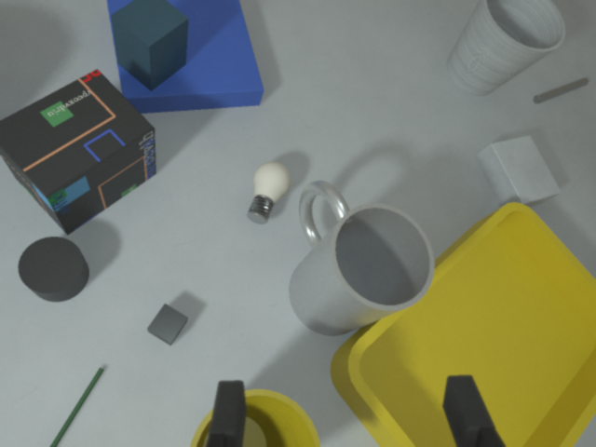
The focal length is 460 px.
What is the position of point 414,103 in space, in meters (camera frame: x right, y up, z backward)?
(0.114, 0.116, -0.452)

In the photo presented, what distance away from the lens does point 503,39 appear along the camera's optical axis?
40.1cm

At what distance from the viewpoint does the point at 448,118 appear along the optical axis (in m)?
0.46

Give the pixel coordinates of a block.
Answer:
(168, 324)

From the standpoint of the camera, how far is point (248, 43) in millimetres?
397

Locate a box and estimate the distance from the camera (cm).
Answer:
(79, 149), 27.9 cm

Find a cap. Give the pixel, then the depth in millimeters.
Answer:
(54, 269), 289 millimeters

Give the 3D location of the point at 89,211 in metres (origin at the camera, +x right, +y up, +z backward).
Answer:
(-0.144, 0.008, -0.320)

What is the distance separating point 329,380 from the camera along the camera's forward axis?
1.096 feet

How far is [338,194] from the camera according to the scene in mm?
292

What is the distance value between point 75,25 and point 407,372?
1.264 feet

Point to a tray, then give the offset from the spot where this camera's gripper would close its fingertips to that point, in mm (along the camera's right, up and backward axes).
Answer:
[487, 333], offset (142, -46, -258)

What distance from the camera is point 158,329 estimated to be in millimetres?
302

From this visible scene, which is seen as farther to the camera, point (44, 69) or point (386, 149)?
point (386, 149)

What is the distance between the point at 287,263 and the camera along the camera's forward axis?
1.175ft

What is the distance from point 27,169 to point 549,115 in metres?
0.49

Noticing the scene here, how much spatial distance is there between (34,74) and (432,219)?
344 mm

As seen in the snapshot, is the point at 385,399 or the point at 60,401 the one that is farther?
the point at 385,399

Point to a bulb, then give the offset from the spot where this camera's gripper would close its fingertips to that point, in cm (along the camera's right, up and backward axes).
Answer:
[268,190], offset (-3.4, 6.8, -23.0)

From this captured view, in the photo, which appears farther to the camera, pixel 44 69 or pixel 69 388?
pixel 44 69

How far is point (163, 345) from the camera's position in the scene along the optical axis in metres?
0.31

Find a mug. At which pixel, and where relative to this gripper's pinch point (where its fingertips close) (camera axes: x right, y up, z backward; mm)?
(365, 260), offset (39, 16, -231)

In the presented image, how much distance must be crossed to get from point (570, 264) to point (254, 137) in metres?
0.28
